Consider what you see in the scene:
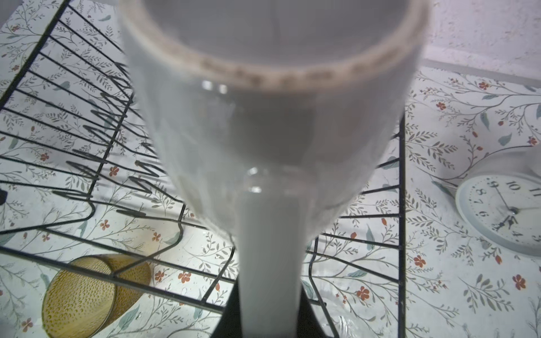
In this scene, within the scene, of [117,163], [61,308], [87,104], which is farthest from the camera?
[87,104]

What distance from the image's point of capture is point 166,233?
0.28 m

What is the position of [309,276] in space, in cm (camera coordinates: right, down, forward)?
(5.7, 14.3, 26.1)

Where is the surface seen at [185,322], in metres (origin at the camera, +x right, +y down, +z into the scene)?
(-0.109, 0.194, 0.251)

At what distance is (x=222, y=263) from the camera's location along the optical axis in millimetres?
269

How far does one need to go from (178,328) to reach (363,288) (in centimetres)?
25.1

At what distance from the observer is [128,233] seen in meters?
0.28

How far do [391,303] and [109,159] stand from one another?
471mm

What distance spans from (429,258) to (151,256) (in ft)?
1.29

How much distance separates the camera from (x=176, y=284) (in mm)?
264

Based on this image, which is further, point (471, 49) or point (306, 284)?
point (471, 49)

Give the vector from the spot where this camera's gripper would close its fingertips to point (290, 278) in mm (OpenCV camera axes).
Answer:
(6, -19, -38)

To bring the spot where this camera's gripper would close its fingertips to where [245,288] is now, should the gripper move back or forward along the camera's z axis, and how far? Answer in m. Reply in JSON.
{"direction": "back", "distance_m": 0.036}

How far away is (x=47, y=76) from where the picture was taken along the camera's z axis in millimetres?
369

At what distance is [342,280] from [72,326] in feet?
1.03

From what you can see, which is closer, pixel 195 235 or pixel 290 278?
pixel 290 278

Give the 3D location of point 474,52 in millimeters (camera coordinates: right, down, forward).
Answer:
(391, -200, 358)

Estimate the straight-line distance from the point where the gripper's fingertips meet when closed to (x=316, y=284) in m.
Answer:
0.20

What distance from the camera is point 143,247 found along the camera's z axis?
0.28m

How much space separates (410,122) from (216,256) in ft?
1.23

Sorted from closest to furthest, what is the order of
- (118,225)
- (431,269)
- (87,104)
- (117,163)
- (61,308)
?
(61,308) < (431,269) < (118,225) < (117,163) < (87,104)

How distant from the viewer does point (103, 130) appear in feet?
1.09

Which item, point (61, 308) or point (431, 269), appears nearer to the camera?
point (61, 308)

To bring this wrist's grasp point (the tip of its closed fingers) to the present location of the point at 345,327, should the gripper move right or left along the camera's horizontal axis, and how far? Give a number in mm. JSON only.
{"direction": "right", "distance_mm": 100}

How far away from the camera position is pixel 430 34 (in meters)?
0.34

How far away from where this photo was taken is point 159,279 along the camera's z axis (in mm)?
266

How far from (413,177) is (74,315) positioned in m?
0.47
